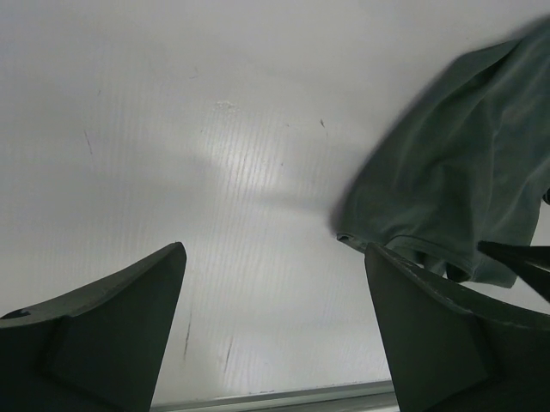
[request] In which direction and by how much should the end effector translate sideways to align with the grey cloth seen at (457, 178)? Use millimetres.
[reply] Roughly 196 mm to the right.
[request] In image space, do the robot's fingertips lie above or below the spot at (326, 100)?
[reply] In the photo, the robot's fingertips are below the spot at (326, 100).
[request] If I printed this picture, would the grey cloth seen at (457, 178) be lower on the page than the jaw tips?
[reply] No.
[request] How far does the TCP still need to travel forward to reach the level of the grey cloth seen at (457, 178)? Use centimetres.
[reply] I'd say 16.4 cm.
